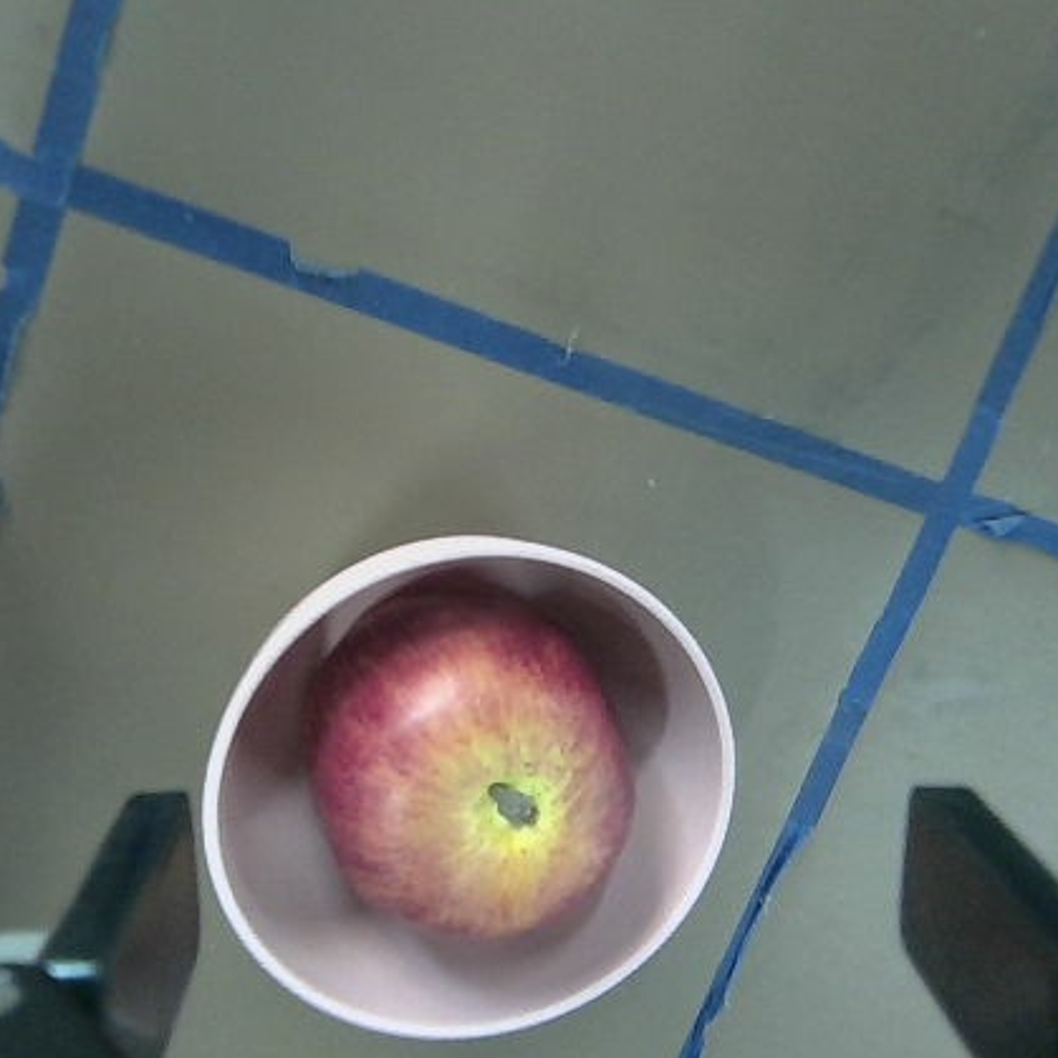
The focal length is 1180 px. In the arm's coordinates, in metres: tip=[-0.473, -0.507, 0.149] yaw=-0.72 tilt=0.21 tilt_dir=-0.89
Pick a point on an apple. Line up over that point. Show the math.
Apple: at (470, 761)
Where the gripper would land: (417, 586)
Offset right in the image: about 0.005 m
Offset up in the image: about -0.029 m
Image right, in the arm's axes = (cos(yaw), sin(yaw)) = (cos(-0.72), sin(-0.72)) = (0.752, -0.659)
Image up, in the arm's axes = (-sin(yaw), cos(yaw)) = (0.659, 0.752)
Move = offset right * image right + offset up * image up = 0.005 * (0.752, -0.659) + (-0.029) * (0.659, 0.752) = (-0.015, -0.025) m
New position = tip + move = (-0.473, -0.507) + (-0.015, -0.025) = (-0.488, -0.532) m
Distance to move = sqrt((-0.015)^2 + (-0.025)^2) = 0.029 m
Lined up to begin with (within 0.02 m)? 0.029 >= 0.02, so no
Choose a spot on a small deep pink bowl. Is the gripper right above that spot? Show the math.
Small deep pink bowl: at (364, 968)
Where the gripper would land: (417, 586)
Offset right in the image: about -0.016 m
Offset up in the image: about -0.086 m
Image right, in the arm's axes = (cos(yaw), sin(yaw)) = (cos(-0.72), sin(-0.72)) = (0.752, -0.659)
Image up, in the arm's axes = (-sin(yaw), cos(yaw)) = (0.659, 0.752)
Move = offset right * image right + offset up * image up = -0.016 * (0.752, -0.659) + (-0.086) * (0.659, 0.752) = (-0.069, -0.054) m
New position = tip + move = (-0.473, -0.507) + (-0.069, -0.054) = (-0.542, -0.561) m
Distance to move = sqrt((-0.069)^2 + (-0.054)^2) = 0.088 m
Lined up (within 0.02 m)? 0.088 >= 0.02, so no
